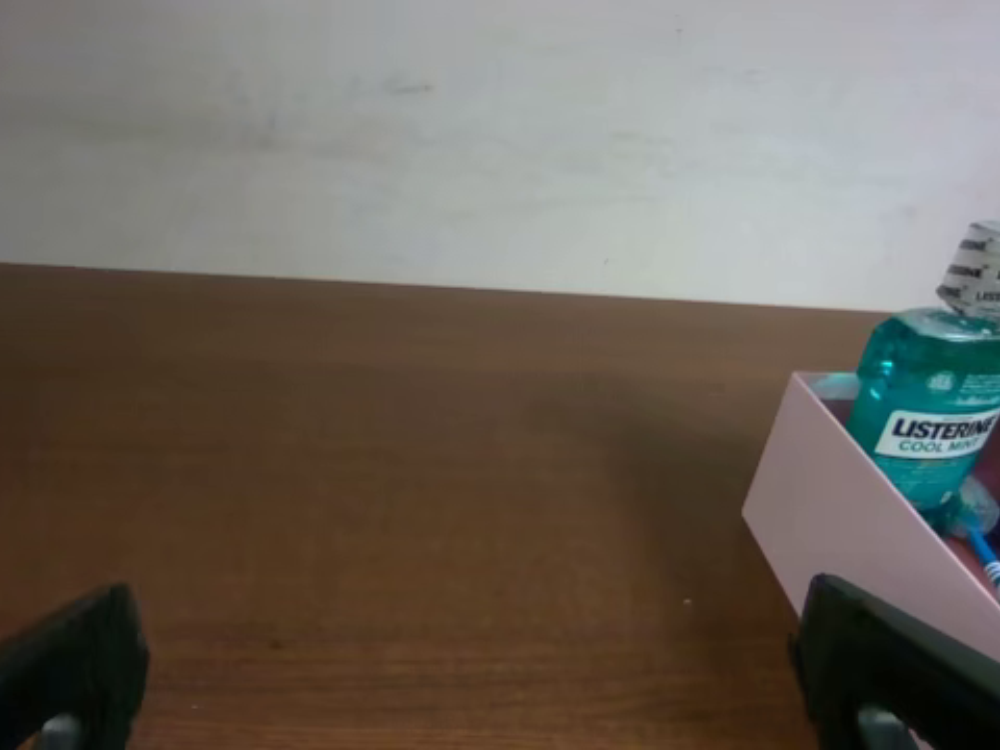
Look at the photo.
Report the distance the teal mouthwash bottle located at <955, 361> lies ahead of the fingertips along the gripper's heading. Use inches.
7.2

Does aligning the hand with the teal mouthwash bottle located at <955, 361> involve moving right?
yes

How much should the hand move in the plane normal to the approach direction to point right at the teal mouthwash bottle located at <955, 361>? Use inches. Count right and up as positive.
(7.9, -1.8)

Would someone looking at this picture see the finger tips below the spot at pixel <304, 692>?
no

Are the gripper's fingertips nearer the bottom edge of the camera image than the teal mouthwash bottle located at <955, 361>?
yes

